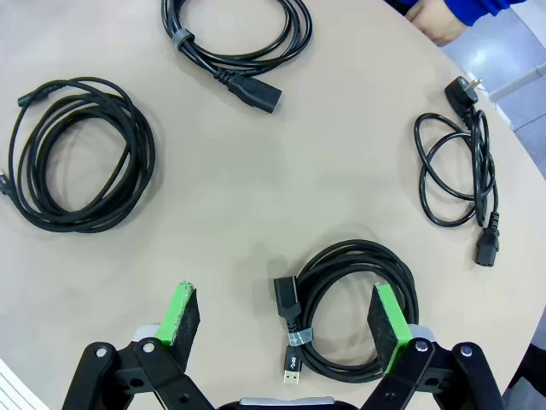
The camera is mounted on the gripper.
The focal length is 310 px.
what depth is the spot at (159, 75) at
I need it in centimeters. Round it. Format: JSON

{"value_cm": 26}

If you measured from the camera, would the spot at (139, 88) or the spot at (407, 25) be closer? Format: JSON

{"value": "spot at (139, 88)"}

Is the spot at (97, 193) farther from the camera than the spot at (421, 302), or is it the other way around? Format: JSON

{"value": "spot at (421, 302)"}

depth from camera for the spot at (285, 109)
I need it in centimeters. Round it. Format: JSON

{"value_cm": 27}

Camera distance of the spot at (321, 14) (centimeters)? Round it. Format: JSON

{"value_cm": 30}

